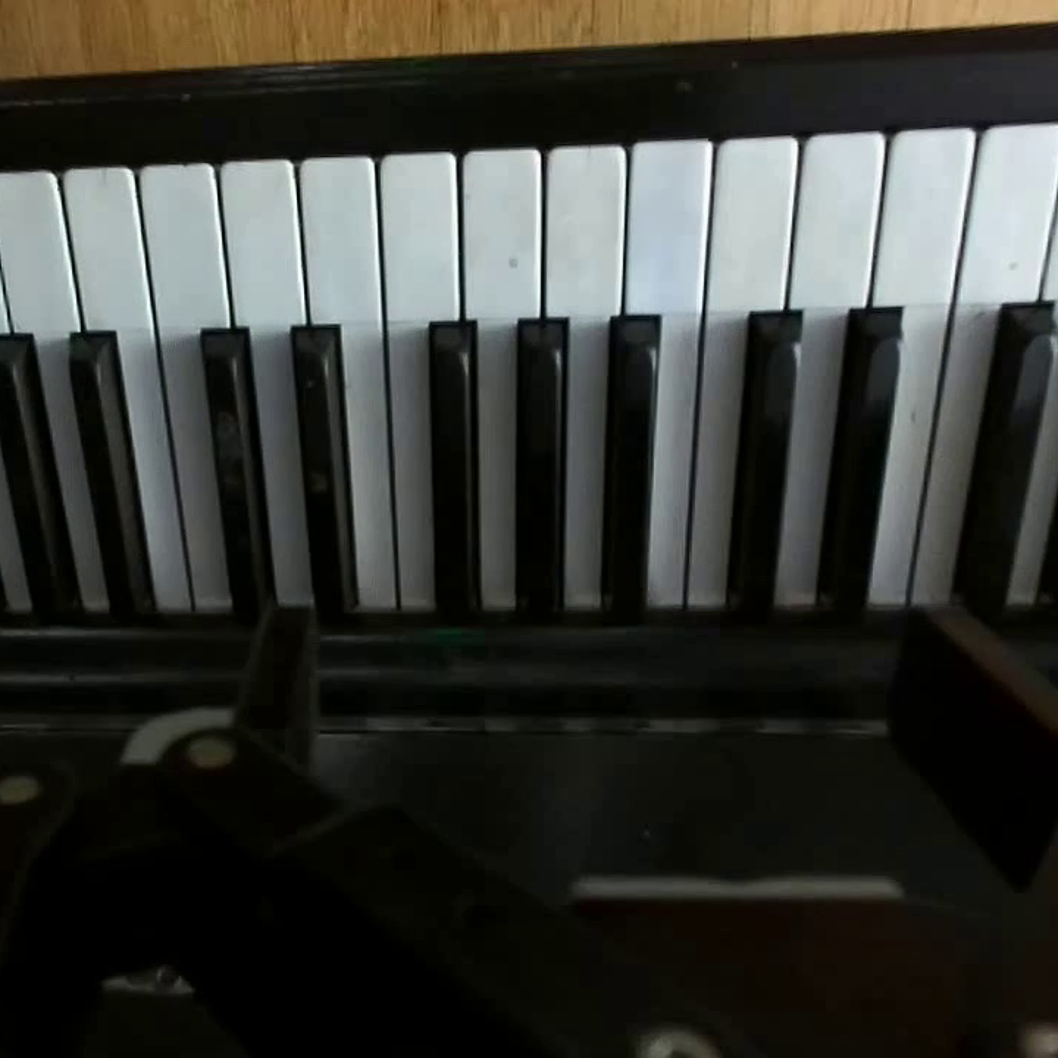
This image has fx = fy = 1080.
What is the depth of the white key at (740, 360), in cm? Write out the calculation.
Physical size ~ 14.3 cm
Edge pixels: (721, 605), (758, 138)
Apparent size = sqrt((758 - 721)**2 + (605 - 138)**2) = 468 px
Depth = focal length * physical size / apparent size = 1080 * 14.3 / 468 = 33.0 cm
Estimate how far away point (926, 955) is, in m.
0.089
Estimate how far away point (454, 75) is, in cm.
31.5
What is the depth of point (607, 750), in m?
0.328
